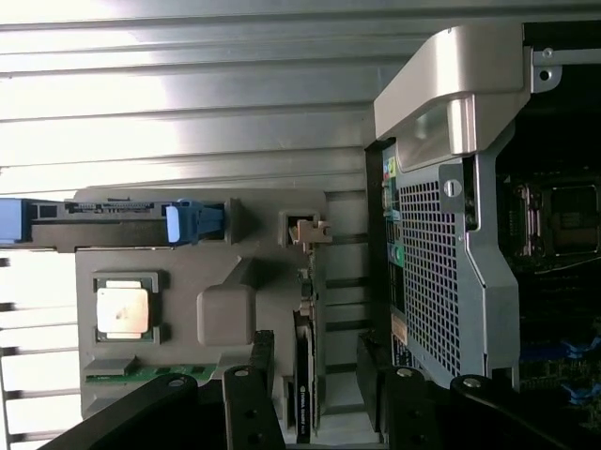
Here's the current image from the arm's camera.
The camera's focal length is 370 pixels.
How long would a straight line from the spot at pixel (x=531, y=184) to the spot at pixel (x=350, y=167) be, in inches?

6.2 inches

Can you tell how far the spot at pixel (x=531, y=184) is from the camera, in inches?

12.6 inches

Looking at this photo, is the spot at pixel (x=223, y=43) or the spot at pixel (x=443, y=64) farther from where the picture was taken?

the spot at pixel (x=223, y=43)

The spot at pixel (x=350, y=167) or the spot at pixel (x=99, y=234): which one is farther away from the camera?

the spot at pixel (x=350, y=167)

